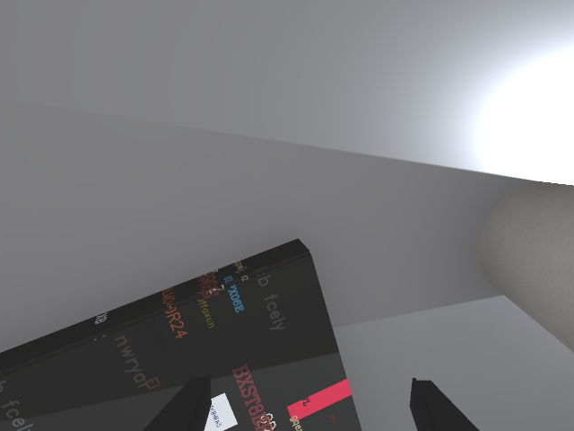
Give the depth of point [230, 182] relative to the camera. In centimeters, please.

13.9 centimeters

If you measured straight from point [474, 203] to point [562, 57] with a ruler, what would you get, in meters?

0.060 meters

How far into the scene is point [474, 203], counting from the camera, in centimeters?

16.6 centimeters

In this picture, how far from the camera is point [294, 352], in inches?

5.8 inches

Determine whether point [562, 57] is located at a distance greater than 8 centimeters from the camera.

Yep

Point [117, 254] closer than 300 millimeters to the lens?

Yep

